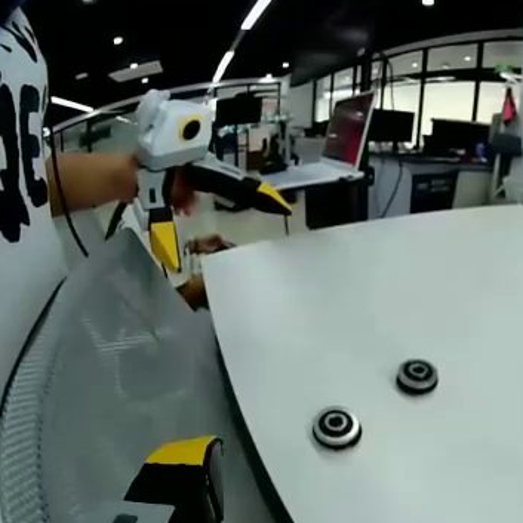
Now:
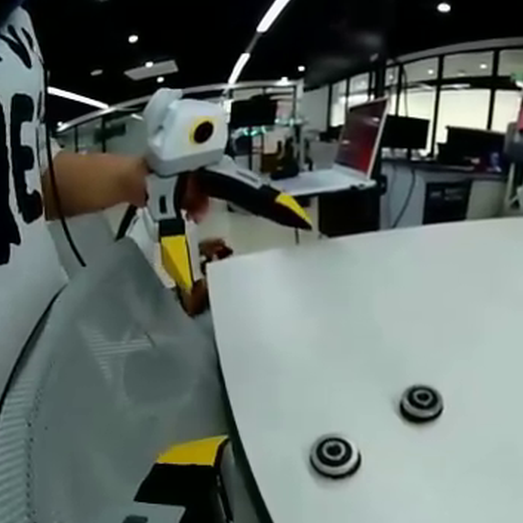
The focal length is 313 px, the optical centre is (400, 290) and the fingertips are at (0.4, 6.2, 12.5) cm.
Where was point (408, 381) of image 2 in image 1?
[403, 357]
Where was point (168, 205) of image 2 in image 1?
[157, 196]
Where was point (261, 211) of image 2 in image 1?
[246, 202]
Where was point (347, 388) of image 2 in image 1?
[344, 365]
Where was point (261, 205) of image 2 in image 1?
[245, 196]
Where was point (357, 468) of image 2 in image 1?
[358, 439]
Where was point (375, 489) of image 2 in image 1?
[376, 462]
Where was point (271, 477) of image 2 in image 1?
[275, 450]
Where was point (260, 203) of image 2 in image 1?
[243, 195]
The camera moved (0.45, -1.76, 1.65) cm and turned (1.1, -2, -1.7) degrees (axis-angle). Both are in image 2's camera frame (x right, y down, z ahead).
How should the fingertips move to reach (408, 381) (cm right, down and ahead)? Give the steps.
Same point in image 1: (403, 357)
Lens distortion: too large to triangulate
Depth: about 34.7 cm
Right of the camera: about 0.9 cm
Down from the camera: about 10.4 cm
Offset = (right, down, depth) - fingertips = (0.9, 10.4, 34.7) - (0.4, 6.2, 12.5) = (0.5, 4.2, 22.2) cm
Between the fingers? no
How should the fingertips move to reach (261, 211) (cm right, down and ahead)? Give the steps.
Same point in image 1: (246, 202)
Lens distortion: too large to triangulate
Depth: about 27.2 cm
Right of the camera: about -13.3 cm
Down from the camera: about -7.6 cm
Offset = (right, down, depth) - fingertips = (-13.3, -7.6, 27.2) - (0.4, 6.2, 12.5) = (-13.7, -13.8, 14.7) cm
Between the fingers? no
